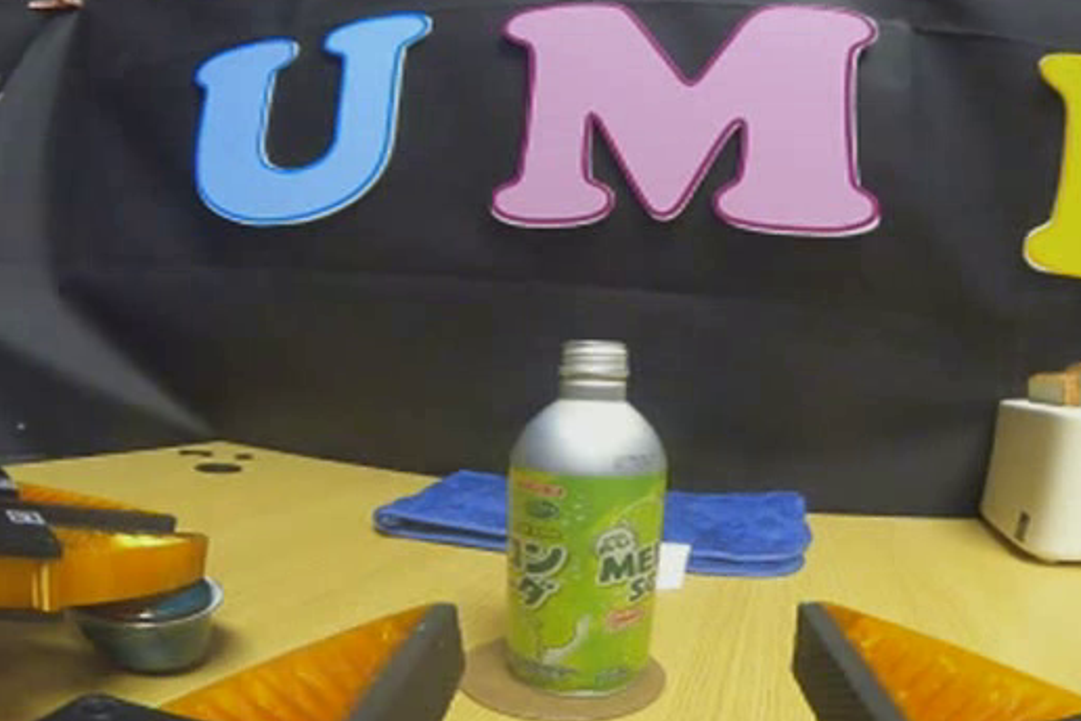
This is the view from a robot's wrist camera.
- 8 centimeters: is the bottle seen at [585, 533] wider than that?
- no
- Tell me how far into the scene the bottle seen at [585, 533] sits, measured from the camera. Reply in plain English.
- Looks like 25.0 centimeters.
